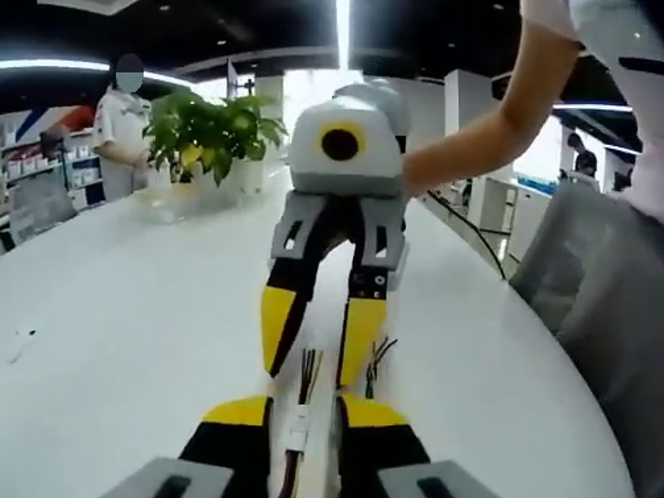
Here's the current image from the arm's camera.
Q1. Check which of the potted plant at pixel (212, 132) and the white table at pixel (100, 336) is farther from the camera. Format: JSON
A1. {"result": "potted plant"}

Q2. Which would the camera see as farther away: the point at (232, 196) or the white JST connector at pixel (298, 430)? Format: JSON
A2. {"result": "point at (232, 196)"}

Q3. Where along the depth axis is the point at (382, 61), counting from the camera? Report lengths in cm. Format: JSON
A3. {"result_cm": 447.1}

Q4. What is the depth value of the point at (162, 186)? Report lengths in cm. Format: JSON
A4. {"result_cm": 64.7}

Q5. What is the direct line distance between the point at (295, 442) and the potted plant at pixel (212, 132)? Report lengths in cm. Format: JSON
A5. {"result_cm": 64.0}

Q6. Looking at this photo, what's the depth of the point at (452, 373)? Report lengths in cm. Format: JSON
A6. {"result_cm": 19.2}

